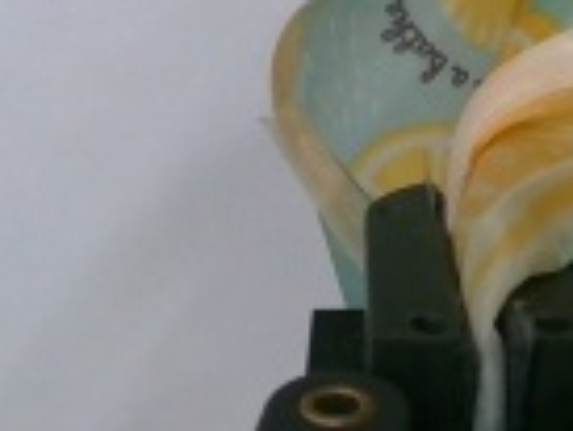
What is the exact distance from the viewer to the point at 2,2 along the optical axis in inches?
9.98

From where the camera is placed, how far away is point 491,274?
0.089 metres

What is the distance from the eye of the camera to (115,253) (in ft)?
0.697

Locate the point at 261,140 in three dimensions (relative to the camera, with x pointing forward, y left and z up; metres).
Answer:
(0.209, 0.005, 0.017)

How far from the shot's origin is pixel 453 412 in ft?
0.259

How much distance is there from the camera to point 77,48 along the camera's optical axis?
0.780ft

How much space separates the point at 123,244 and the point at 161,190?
0.015 m

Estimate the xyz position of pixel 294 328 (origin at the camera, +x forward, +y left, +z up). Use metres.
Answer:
(0.190, -0.002, -0.024)

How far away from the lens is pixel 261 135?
209 millimetres

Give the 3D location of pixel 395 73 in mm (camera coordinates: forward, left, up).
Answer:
(142, -17, 22)

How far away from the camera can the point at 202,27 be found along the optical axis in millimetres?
226

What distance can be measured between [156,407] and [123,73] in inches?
3.34

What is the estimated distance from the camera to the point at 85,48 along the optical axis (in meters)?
0.237

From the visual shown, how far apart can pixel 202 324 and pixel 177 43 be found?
72mm

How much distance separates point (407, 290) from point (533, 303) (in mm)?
12

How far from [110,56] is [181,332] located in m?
0.077

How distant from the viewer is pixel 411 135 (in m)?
0.139
